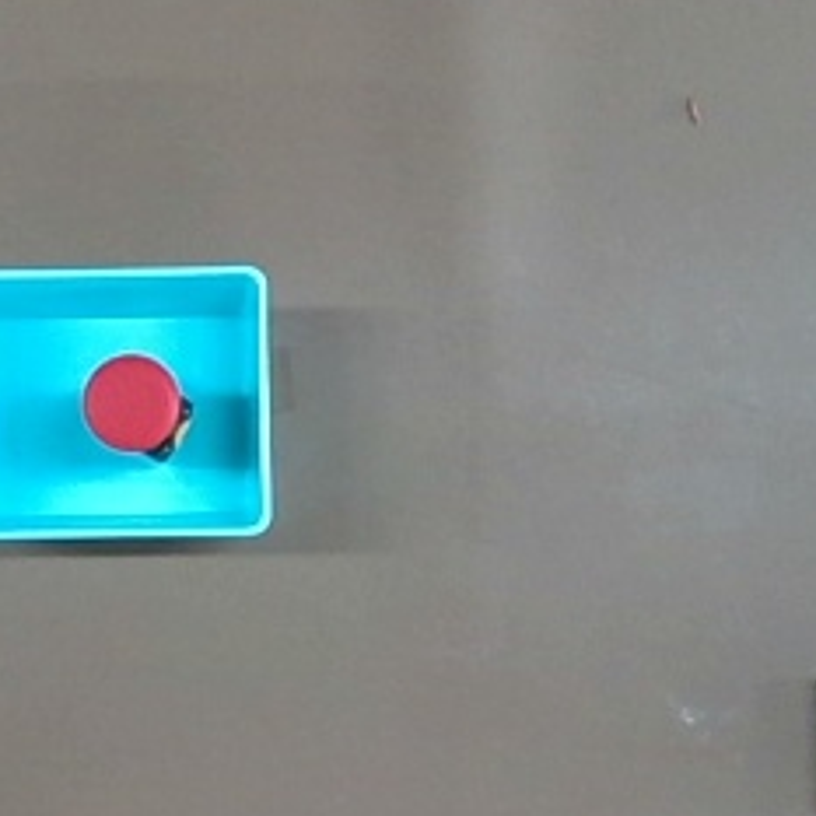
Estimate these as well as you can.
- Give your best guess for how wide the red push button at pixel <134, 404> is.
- 41 mm
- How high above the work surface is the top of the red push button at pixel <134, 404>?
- 72 mm
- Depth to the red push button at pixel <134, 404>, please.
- 545 mm
